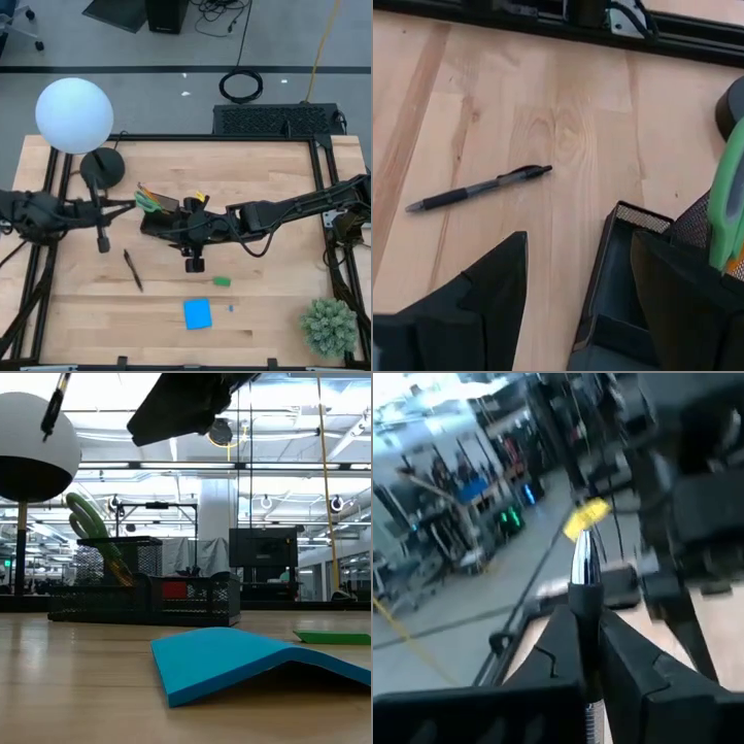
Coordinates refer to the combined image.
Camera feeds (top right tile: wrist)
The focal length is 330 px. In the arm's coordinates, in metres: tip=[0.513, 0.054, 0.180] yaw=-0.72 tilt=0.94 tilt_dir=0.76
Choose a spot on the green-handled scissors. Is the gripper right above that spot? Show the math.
Green-handled scissors: pixel (743, 180)
Going straight down, the gripper lands at: (530, 334)
Gap right in the image ≈ 0.114 m
Gap up in the image ≈ 0.068 m
Image right, in the arm's axes = (cos(yaw), sin(yaw)) = (cos(-0.72), sin(-0.72)) = (0.752, -0.659)
Image up, in the arm's axes = (-sin(yaw), cos(yaw)) = (0.659, 0.752)
Move = gap right × image right + gap up × image up = 0.114 × (0.752, -0.659) + 0.068 × (0.659, 0.752) = (0.131, -0.024) m
Goal = tip + move = (0.513, 0.054) + (0.131, -0.024) = (0.644, 0.030) m
Length of the move = √(0.131² + (-0.024)²) = 0.133 m
Lined up (within 0.02 m)? 0.133 ≥ 0.02, so no
